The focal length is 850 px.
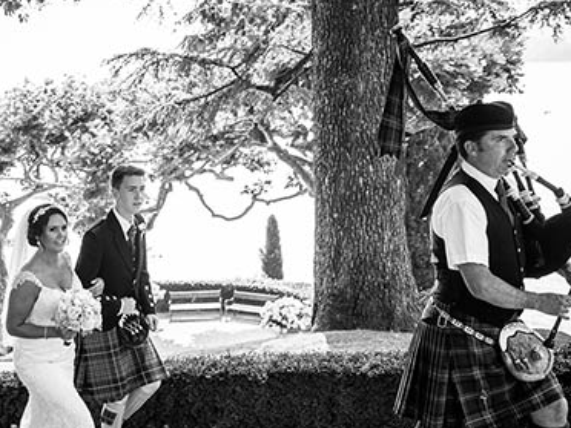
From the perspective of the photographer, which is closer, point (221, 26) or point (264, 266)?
point (221, 26)

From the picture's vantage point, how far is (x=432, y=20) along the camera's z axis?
1490 centimetres

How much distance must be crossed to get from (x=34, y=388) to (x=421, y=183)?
15.1 meters

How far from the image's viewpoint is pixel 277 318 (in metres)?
12.5

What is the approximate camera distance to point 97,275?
6242 mm

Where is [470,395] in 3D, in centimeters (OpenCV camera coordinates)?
(93, 93, 447)

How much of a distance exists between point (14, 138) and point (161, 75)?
924 centimetres

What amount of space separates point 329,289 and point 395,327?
858 mm

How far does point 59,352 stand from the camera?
5.54 metres

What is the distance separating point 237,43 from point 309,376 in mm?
9467

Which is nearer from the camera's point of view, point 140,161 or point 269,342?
point 269,342

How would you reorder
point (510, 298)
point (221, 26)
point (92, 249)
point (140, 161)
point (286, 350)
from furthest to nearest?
point (140, 161) → point (221, 26) → point (286, 350) → point (92, 249) → point (510, 298)

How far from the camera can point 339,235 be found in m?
9.81

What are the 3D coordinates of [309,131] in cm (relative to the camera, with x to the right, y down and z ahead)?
(51, -188, 1958)

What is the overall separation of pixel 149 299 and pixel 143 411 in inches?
55.7

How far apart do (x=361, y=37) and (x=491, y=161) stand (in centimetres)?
539

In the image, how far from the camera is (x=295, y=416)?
6917mm

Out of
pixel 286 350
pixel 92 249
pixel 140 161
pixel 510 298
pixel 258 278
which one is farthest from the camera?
pixel 258 278

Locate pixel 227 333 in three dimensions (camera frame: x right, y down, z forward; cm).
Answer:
(-144, 298, 2105)

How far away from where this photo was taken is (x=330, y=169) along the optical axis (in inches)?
384

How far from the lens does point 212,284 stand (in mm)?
27682

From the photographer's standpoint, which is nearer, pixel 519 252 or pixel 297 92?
pixel 519 252

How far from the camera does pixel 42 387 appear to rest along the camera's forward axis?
5.45 m
